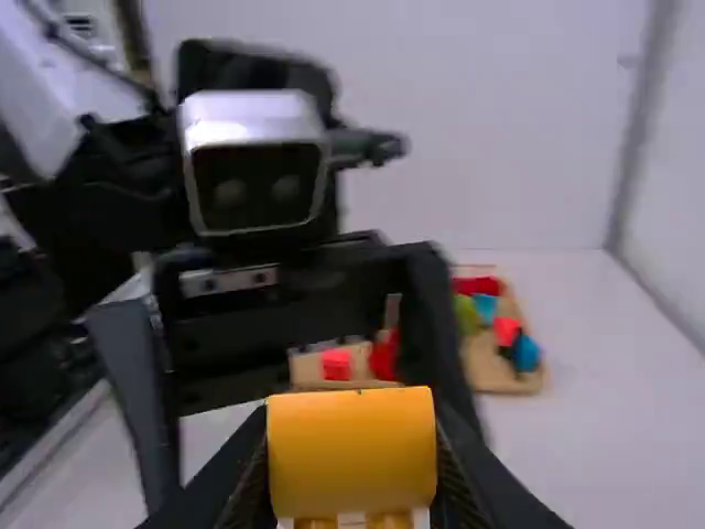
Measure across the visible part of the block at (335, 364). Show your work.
Physical size ≈ 3.2 cm
Edges: (322, 364), (350, 364)
Size in the image = 350 - 322 = 28 px
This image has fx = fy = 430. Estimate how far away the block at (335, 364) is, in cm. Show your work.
Distance from the camera = focal length * physical size / size in the image = 430 * 3.2 / 28 = 49.1 cm
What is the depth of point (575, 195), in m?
0.735
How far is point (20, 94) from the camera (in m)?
0.234
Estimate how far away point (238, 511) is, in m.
0.062
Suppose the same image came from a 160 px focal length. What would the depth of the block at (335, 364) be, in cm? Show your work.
Distance from the camera = focal length * physical size / size in the image = 160 * 3.2 / 28 = 18.3 cm
